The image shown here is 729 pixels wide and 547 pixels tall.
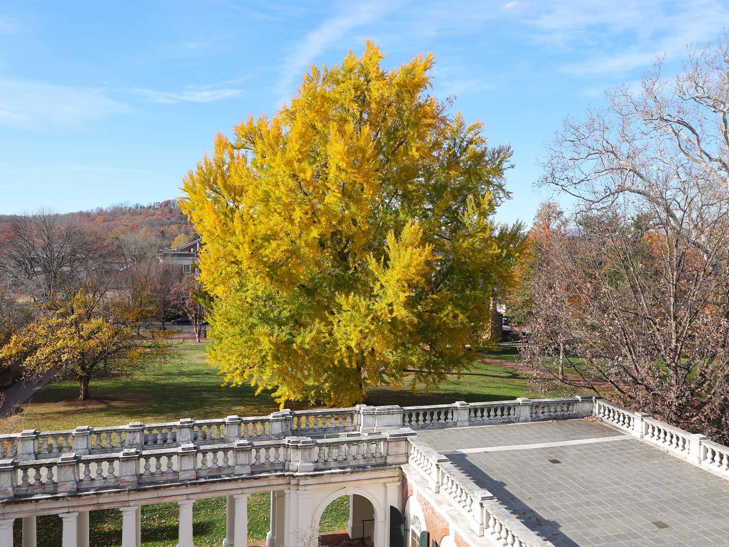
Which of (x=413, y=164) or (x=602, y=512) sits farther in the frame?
(x=413, y=164)

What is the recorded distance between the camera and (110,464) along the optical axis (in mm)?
12741

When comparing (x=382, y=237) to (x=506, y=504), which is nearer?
(x=506, y=504)

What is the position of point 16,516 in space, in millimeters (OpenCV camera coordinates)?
(-8106, 5640, 11955)

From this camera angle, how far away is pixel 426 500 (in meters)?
12.6

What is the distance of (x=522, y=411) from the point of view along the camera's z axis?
1759cm

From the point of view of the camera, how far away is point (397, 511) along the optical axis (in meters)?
14.1

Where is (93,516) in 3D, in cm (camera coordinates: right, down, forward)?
(-965, 864, 1832)

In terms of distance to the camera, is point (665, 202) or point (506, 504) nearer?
point (506, 504)

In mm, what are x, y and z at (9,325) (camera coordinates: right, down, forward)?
(-20158, 2954, 29179)

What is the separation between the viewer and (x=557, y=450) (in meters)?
14.8

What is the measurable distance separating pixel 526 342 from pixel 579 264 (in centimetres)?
762

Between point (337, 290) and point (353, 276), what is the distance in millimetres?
837

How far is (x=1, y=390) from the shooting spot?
1228 inches

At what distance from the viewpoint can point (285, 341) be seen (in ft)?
64.6

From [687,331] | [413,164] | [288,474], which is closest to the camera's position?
[288,474]

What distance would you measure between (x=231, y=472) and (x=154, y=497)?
6.32 feet

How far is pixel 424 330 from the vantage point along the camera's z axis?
20398mm

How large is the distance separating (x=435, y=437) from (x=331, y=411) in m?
3.30

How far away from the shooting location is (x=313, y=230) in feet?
60.4

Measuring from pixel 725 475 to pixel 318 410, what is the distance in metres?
10.9

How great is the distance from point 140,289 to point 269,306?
2595cm

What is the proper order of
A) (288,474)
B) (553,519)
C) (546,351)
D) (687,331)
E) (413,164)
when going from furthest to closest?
(546,351)
(413,164)
(687,331)
(288,474)
(553,519)
